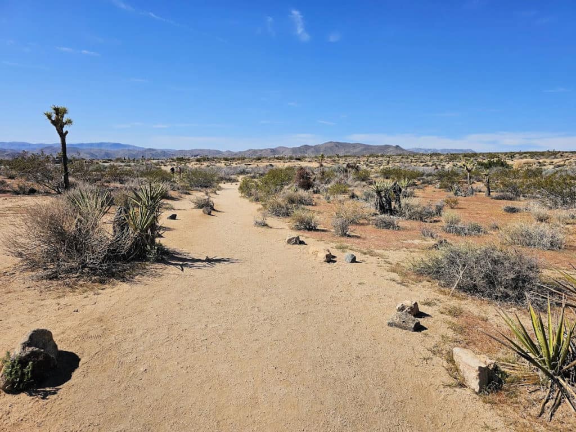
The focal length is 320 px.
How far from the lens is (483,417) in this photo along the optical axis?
3.43 m

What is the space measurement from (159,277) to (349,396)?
5.00 metres

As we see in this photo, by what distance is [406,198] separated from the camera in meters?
18.4

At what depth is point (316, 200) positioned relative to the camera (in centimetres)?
2156

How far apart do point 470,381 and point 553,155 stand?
230ft

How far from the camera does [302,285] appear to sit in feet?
23.4

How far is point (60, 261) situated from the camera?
6.63 m

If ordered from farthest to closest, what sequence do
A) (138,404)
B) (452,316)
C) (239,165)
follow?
(239,165)
(452,316)
(138,404)

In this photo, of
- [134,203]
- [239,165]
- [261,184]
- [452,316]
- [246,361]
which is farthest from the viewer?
[239,165]

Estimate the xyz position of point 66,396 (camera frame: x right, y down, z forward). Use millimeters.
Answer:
(-2413, 1966, 3523)

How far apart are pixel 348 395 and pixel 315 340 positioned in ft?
3.99

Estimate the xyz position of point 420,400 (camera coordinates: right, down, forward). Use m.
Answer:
(1.51, 2.11, 3.70)

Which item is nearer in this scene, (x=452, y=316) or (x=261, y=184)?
(x=452, y=316)

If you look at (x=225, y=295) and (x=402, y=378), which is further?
(x=225, y=295)

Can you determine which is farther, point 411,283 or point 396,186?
point 396,186

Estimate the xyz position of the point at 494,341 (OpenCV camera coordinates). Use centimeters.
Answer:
(309, 189, 486)

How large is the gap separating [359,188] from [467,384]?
22.4 m

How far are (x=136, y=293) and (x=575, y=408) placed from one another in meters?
6.53

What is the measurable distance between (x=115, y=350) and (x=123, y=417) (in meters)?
1.28

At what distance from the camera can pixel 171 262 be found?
8.23 m

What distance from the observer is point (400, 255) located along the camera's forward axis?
9484mm

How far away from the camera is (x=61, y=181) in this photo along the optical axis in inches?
808

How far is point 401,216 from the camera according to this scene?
15750 mm
